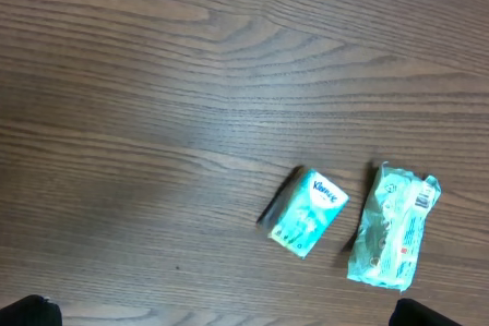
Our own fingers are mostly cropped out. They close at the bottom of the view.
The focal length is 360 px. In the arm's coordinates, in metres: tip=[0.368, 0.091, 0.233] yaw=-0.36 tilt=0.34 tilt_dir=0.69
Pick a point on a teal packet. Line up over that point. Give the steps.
Teal packet: at (403, 196)
Going straight down, the gripper lands at: (177, 180)
Error right in the image ≈ 0.216 m
Error up in the image ≈ -0.016 m
Image right, in the arm's axes = (cos(yaw), sin(yaw)) = (cos(-0.36), sin(-0.36)) = (0.936, -0.352)
Image up, in the arm's axes = (-sin(yaw), cos(yaw)) = (0.352, 0.936)
Move = error right × image right + error up × image up = 0.216 × (0.936, -0.352) + (-0.016) × (0.352, 0.936) = (0.197, -0.091) m
Goal = tip + move = (0.368, 0.091) + (0.197, -0.091) = (0.565, 0.000) m
Distance to move = √(0.197² + (-0.091)²) = 0.217 m
Lined up before moving (within 0.02 m)? 0.217 ≥ 0.02, so no
